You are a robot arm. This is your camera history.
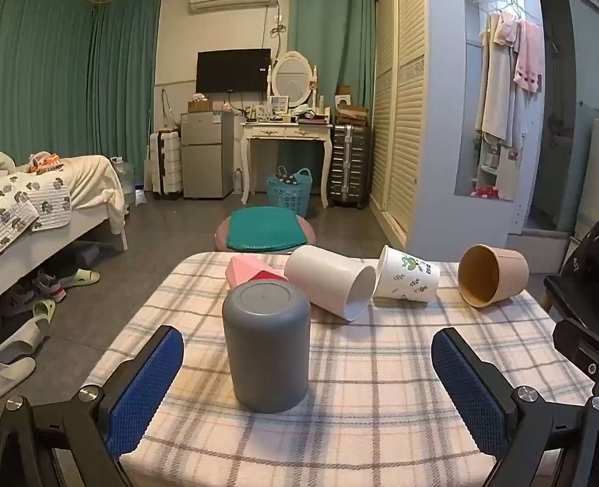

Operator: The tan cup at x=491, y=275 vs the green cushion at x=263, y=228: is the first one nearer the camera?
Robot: Yes
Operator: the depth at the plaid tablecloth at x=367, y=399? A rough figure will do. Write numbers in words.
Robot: Two hundred fifty-one millimetres
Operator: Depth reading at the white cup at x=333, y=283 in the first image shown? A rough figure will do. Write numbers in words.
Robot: Three hundred forty-six millimetres
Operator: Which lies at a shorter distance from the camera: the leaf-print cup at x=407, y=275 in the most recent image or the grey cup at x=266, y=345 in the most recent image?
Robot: The grey cup
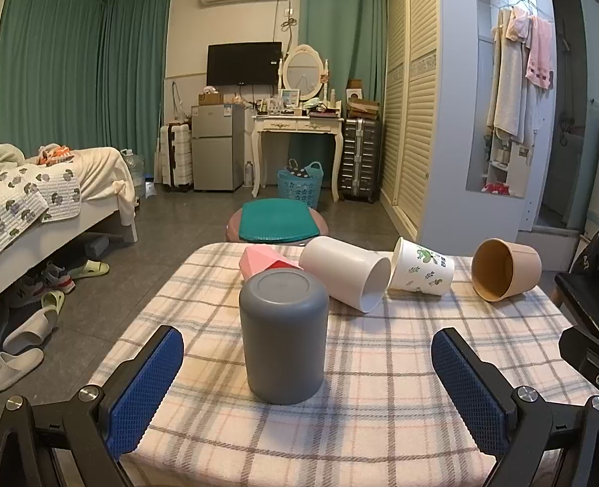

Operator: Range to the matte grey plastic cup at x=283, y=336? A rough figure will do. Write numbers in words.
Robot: Two hundred nine millimetres
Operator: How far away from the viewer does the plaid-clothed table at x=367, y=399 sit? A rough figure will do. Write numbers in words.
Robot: Two hundred forty-one millimetres
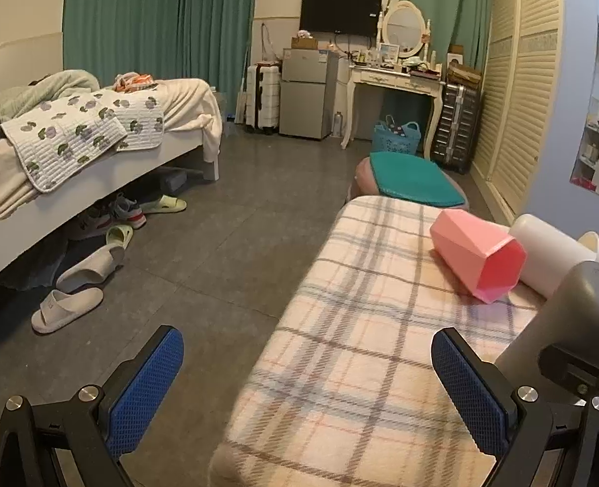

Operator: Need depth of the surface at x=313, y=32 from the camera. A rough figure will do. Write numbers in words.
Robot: Two thousand three hundred seventy-two millimetres
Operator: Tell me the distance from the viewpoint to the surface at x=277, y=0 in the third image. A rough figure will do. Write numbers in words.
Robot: Two thousand three hundred fourteen millimetres
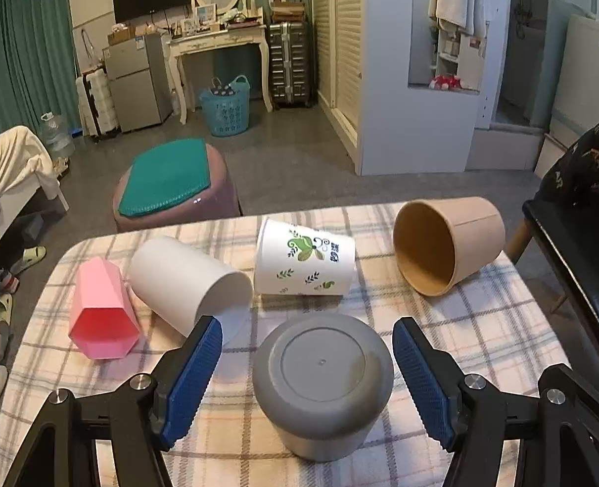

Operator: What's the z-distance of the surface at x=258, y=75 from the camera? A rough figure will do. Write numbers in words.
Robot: Two thousand two hundred forty-seven millimetres
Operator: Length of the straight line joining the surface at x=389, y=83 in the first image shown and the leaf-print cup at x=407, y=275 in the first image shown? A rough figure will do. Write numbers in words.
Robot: Two thousand one hundred thirty-two millimetres
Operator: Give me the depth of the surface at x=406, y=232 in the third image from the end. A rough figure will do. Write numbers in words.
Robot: One thousand seven hundred eighty-eight millimetres
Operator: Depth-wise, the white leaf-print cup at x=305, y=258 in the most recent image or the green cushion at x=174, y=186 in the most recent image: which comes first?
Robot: The white leaf-print cup
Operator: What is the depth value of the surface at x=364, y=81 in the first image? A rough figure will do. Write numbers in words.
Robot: Two thousand five hundred forty-one millimetres
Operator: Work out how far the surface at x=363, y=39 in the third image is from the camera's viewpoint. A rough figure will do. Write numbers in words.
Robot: Two thousand two hundred seventy-four millimetres
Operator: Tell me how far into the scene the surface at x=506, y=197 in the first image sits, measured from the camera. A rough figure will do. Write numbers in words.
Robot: One thousand three hundred eighty millimetres
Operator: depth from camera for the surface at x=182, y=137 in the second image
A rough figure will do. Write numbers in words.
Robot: Two thousand five hundred fifty-nine millimetres
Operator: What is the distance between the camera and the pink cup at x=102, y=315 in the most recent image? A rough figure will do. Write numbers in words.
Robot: Two hundred twelve millimetres
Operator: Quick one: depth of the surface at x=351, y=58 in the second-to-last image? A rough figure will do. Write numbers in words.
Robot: Two thousand three hundred eighty-two millimetres
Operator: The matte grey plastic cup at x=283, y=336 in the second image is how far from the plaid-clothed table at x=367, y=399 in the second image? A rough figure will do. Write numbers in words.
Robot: One hundred seven millimetres
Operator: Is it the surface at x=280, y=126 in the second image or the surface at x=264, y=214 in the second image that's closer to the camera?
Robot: The surface at x=264, y=214 in the second image
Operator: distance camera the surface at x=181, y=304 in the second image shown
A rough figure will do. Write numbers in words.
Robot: Three hundred sixty-six millimetres
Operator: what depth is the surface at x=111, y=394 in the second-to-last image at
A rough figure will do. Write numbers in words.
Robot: Sixty-five millimetres
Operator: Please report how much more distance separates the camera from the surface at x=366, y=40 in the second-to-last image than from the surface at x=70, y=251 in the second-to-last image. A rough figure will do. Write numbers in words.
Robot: One thousand two hundred fifteen millimetres
